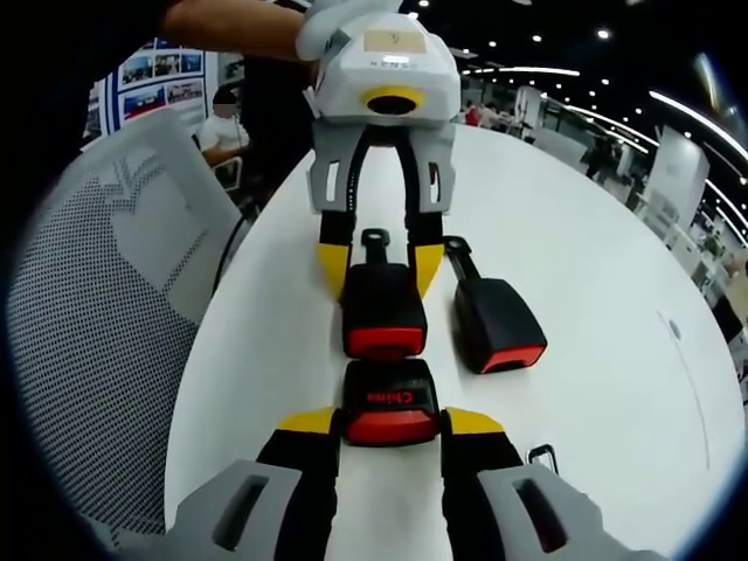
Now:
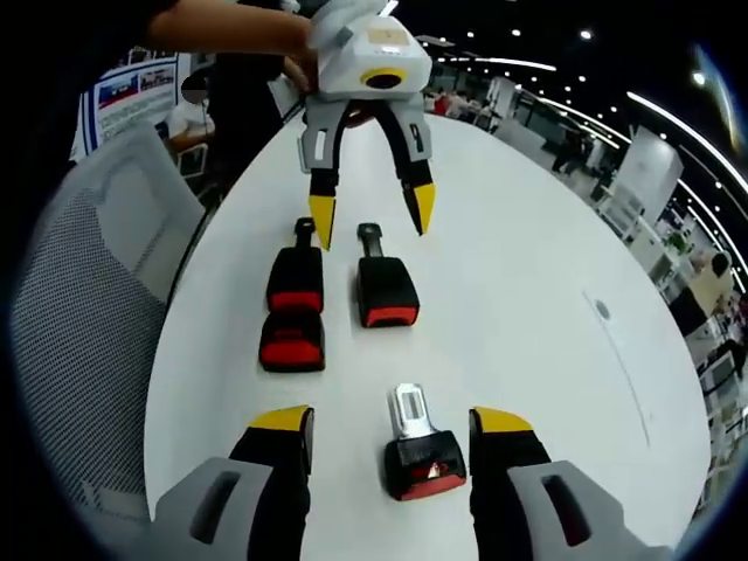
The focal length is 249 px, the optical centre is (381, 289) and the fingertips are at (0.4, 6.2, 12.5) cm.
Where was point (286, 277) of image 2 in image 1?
[366, 306]
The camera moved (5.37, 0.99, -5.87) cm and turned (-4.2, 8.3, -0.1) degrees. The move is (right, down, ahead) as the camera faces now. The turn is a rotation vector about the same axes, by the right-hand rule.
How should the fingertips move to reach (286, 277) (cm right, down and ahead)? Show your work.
Match in image 1: (366, 306)
Lens distortion: too large to triangulate
Depth by eye ≈ 20.7 cm
Right of the camera ≈ -8.3 cm
Down from the camera ≈ -1.1 cm
Offset = (right, down, depth) − fingertips = (-8.3, -1.1, 20.7) − (0.4, 6.2, 12.5) = (-8.7, -7.3, 8.2) cm
If I closed now, would that point be between the fingertips? no
